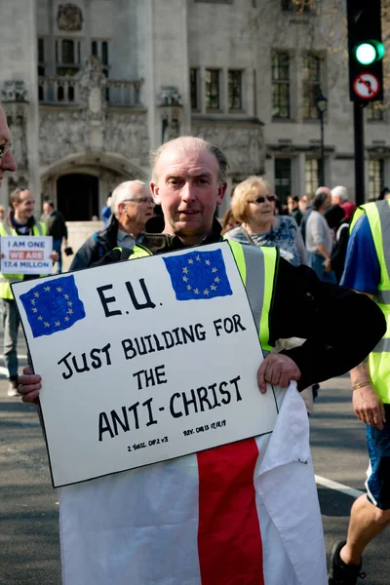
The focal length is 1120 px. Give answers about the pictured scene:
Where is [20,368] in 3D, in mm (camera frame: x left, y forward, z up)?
(1884, 12156, -818)

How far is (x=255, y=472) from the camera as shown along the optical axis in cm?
318

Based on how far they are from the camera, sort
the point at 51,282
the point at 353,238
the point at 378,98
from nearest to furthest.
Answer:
the point at 51,282, the point at 353,238, the point at 378,98

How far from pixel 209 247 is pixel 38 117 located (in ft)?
114

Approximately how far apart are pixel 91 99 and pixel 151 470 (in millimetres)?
35371

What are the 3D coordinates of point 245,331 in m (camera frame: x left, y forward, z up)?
(-0.14, 3.24, -0.11)

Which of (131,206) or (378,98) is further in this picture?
(378,98)

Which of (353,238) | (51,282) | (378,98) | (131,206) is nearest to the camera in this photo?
(51,282)

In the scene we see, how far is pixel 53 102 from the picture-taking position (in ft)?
123

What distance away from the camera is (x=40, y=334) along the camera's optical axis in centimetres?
312

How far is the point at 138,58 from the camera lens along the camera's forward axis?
39.7 m

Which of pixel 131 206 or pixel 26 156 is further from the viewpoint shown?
pixel 26 156

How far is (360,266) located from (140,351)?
5.65ft

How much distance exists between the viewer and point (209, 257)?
129 inches

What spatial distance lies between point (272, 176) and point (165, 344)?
3959 centimetres

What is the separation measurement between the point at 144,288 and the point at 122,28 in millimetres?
38162

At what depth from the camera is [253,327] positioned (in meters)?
3.26

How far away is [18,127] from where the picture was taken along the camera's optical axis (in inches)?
1437

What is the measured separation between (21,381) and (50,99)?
3594cm

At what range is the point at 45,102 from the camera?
123 feet

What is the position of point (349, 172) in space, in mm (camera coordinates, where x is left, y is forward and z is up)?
(-6038, 43875, 4705)

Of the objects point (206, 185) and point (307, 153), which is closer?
point (206, 185)

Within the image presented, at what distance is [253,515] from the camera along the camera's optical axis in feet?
10.3
